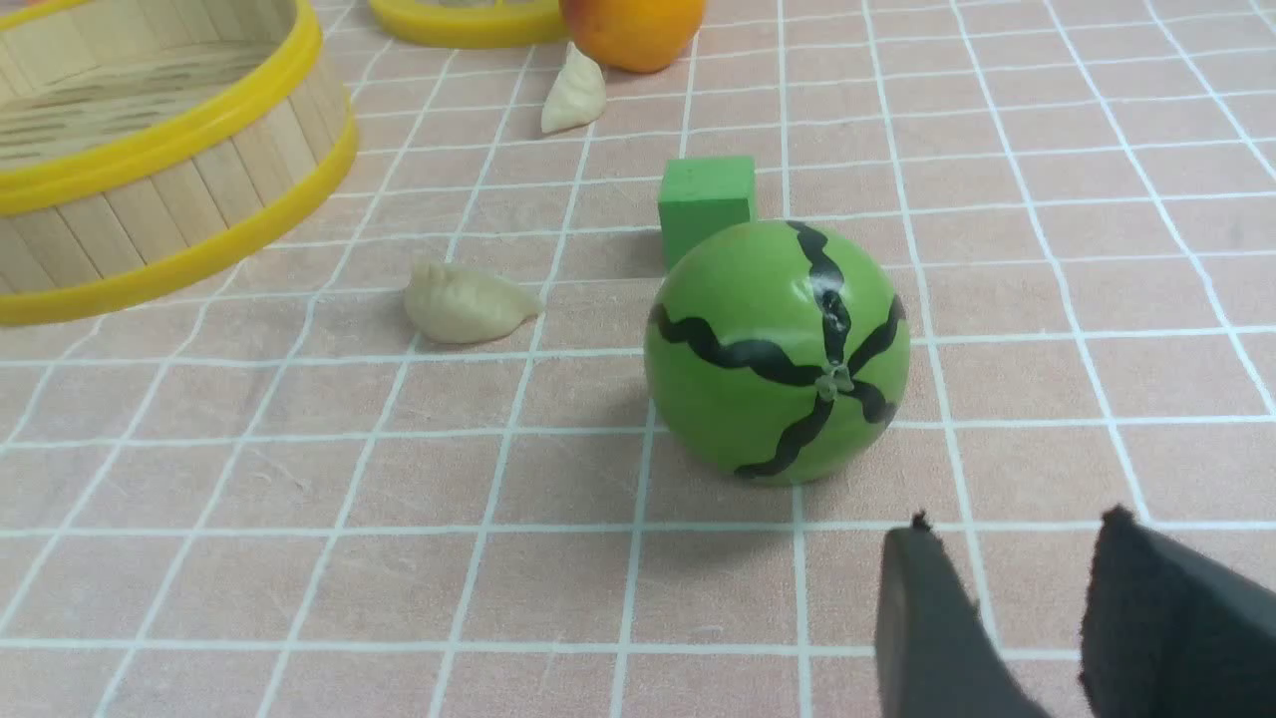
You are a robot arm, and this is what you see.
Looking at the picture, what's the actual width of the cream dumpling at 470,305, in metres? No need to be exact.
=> 0.03 metres or so.
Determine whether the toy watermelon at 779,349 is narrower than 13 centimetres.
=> Yep.
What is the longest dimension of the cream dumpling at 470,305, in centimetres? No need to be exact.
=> 5 centimetres, roughly.
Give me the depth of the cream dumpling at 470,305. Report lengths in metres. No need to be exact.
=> 0.34 metres from the camera.
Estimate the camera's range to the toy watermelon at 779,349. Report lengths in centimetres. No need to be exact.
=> Roughly 23 centimetres from the viewpoint.
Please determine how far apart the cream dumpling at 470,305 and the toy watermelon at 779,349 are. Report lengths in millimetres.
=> ~153 millimetres
